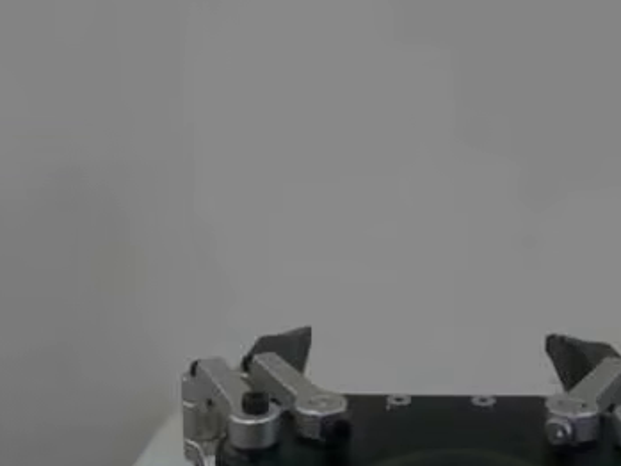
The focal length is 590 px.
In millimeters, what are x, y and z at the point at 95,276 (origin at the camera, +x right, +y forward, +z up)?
(-185, 546, -37)

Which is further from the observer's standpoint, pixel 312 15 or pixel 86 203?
pixel 86 203

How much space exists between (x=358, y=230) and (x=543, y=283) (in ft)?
0.534

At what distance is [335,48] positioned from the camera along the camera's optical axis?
449mm

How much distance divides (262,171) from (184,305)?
142 millimetres

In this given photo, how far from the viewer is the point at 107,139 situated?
0.503 m

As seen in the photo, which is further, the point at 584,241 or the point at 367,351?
the point at 367,351

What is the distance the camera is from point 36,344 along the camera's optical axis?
57.9 cm

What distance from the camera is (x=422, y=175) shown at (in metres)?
0.466

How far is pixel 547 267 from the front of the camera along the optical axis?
47.0 centimetres

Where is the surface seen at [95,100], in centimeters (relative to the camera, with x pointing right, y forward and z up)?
(-17.0, 49.4, 10.7)

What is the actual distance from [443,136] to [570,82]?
107mm

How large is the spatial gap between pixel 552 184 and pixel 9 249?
46.8 centimetres

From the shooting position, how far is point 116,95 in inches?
19.28

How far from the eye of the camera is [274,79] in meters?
0.464

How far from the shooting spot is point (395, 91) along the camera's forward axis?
17.74 inches

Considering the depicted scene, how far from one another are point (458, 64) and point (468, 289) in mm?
186

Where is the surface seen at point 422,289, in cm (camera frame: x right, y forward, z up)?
(9.6, 49.5, -4.8)

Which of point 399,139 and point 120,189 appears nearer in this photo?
point 399,139

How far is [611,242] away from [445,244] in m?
0.137

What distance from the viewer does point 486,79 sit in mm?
436
